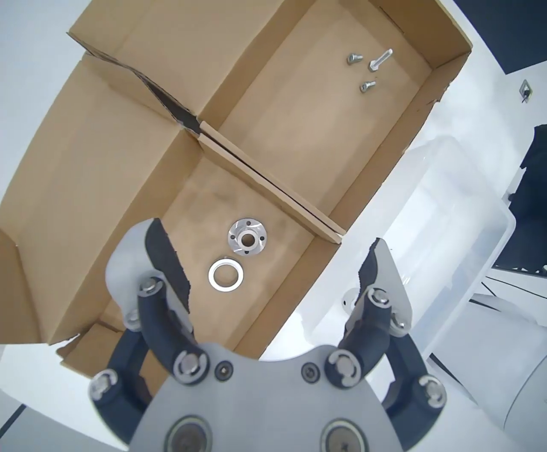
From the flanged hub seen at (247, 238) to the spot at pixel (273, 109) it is 7.1 in.
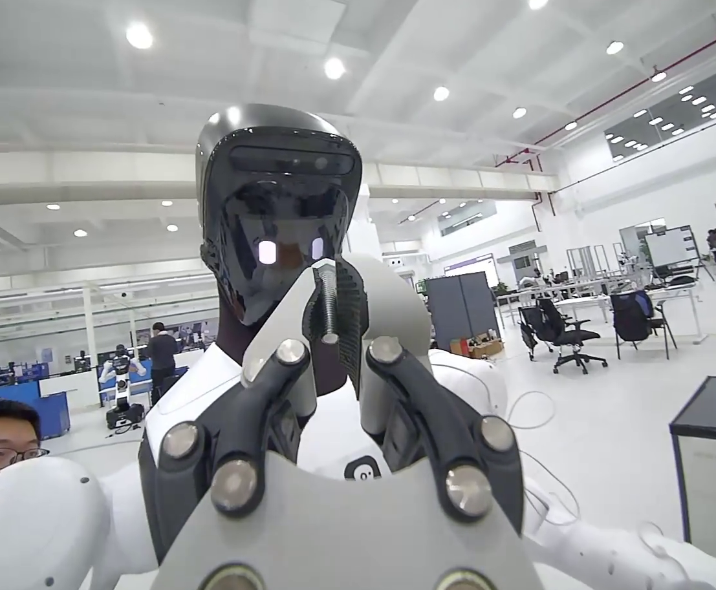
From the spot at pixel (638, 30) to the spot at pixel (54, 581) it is 241.5 in.
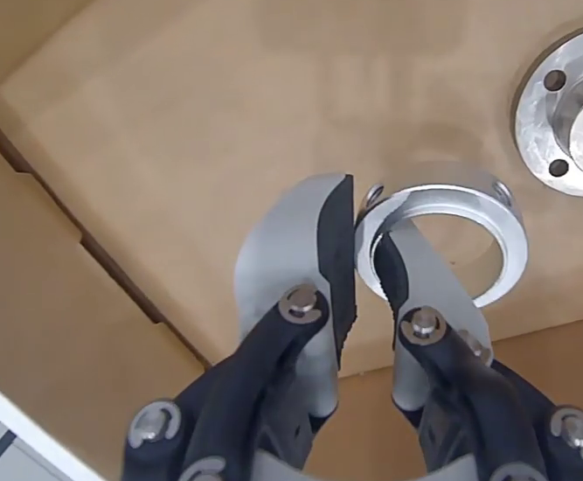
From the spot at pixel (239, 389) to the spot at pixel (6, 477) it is 27.3 in.
